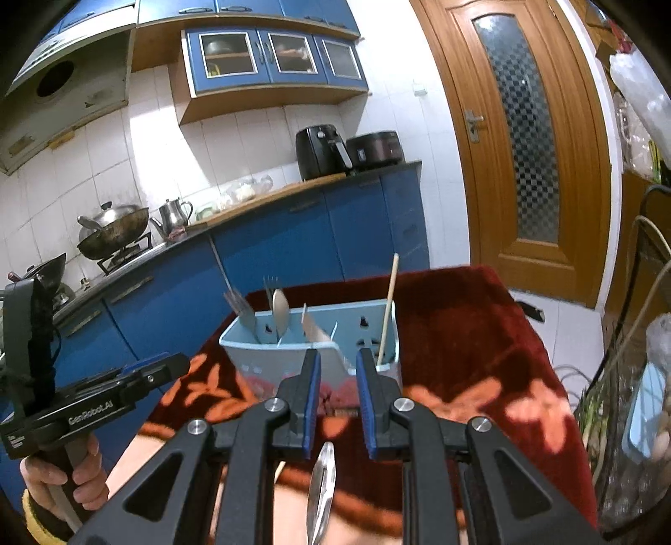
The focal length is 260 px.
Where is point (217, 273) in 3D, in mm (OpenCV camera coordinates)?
(-363, -55, 732)

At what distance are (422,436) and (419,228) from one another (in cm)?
156.6

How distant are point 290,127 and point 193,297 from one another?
46.37 inches

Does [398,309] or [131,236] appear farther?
[131,236]

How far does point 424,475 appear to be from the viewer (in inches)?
1.93

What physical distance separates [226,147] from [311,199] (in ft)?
2.096

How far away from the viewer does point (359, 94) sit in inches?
51.63

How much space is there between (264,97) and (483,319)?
1340 mm

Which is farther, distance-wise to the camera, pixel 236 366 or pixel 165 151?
pixel 165 151

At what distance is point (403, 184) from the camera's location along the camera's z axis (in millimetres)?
1304

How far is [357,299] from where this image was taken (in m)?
0.486

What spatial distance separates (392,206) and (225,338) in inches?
46.51

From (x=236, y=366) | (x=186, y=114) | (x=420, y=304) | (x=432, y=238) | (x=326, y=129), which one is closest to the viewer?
(x=236, y=366)

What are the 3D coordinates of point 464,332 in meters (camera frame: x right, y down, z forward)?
(0.180, 0.057, 0.325)

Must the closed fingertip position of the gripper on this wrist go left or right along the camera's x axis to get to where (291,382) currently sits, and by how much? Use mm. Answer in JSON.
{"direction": "left", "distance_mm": 18}

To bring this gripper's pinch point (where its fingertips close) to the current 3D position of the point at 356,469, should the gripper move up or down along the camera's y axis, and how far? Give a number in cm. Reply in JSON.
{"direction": "down", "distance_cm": 13.2}

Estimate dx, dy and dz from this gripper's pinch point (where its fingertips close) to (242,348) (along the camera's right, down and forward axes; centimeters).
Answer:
(-9.9, 2.3, 12.1)

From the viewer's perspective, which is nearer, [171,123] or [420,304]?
[420,304]

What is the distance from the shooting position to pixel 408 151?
4.462ft

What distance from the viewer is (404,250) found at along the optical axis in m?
1.412

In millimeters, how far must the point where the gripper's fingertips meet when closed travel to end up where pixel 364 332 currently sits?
157

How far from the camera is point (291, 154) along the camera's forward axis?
134.5 centimetres

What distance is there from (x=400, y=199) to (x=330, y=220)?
0.523m

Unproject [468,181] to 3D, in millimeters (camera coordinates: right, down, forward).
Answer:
(731, -608, 1198)

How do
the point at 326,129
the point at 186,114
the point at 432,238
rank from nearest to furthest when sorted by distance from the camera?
1. the point at 186,114
2. the point at 326,129
3. the point at 432,238

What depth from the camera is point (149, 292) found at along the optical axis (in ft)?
1.930

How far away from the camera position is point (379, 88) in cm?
121.3
